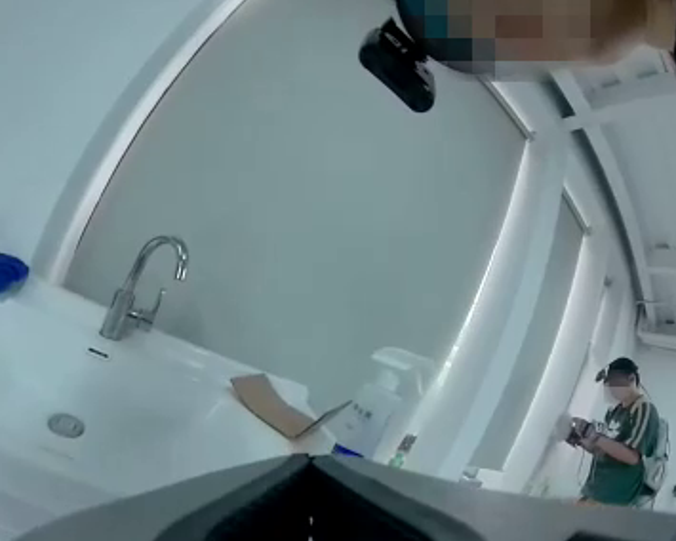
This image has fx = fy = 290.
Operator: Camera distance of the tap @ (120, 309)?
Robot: About 50.8 cm from the camera.
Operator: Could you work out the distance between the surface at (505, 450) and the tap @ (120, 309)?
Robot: Around 233.1 cm, point to point.
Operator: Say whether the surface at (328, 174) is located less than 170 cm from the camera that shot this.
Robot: Yep.
